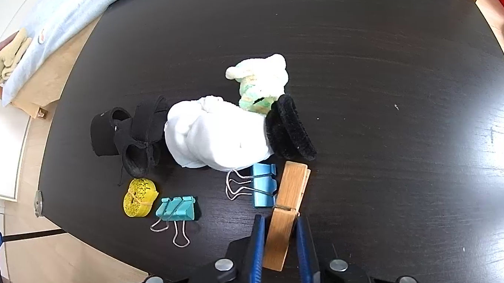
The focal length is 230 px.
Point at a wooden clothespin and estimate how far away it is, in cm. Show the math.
Position in the image: (296, 174)
Endpoints: (270, 269), (299, 163)
Apparent size = sqrt((299 - 270)^2 + (269 - 163)^2) = 110 px
Physical size ≈ 6.1 cm
Depth = focal length * physical size / apparent size = 230 * 6.1 / 110 = 12.8 cm
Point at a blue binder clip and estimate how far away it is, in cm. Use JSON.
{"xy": [263, 179], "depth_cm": 13.0}
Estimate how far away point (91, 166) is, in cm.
17.0
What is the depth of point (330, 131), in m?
0.138
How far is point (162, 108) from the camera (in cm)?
14.4
